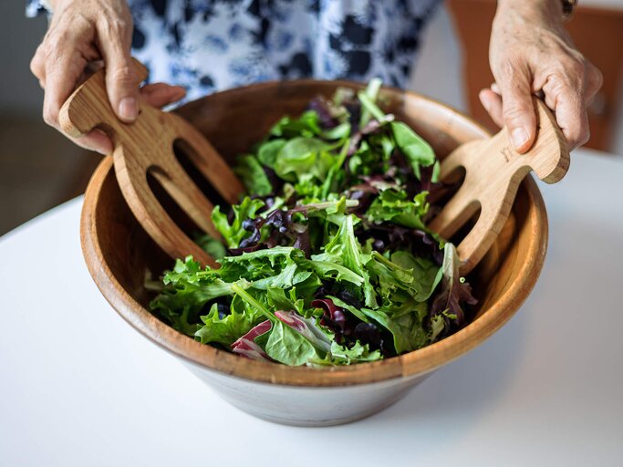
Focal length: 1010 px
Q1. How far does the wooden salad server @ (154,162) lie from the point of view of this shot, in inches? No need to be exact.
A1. 28 in

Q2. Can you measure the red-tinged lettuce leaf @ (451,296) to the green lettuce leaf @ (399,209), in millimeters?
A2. 80 mm

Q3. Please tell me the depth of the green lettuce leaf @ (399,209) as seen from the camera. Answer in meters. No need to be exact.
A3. 0.70 m

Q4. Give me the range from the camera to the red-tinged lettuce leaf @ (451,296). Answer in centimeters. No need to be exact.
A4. 66 cm

